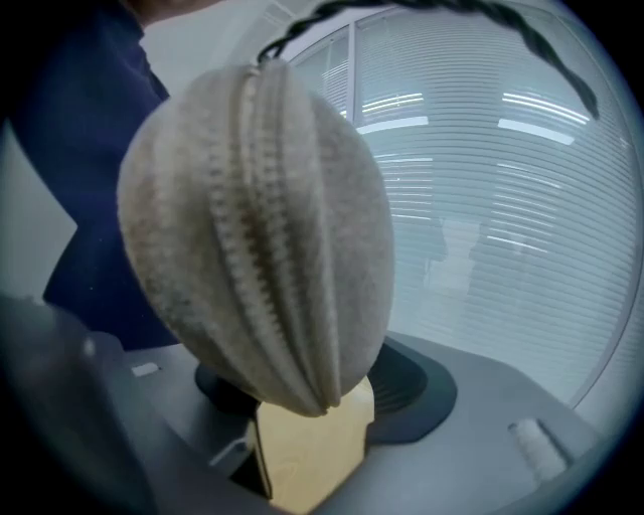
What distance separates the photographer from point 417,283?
1.278 m

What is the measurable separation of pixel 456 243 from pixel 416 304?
2.148 feet

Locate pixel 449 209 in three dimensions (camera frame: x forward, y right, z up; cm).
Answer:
(105.0, 108.5, 39.0)

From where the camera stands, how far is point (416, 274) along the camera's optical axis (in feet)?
4.223

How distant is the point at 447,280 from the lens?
108.6cm

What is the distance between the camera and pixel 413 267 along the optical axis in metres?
1.307

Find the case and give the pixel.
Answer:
(262, 231)

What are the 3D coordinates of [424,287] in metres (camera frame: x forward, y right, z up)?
(1.229, 0.933, -0.295)

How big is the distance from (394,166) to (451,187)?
2.045 ft

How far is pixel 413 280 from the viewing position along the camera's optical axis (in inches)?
51.32

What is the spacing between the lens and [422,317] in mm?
1222

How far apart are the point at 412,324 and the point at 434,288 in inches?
16.46

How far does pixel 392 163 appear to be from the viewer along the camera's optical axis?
140.3 centimetres

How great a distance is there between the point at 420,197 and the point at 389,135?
2.804ft

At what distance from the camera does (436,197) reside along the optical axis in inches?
44.23
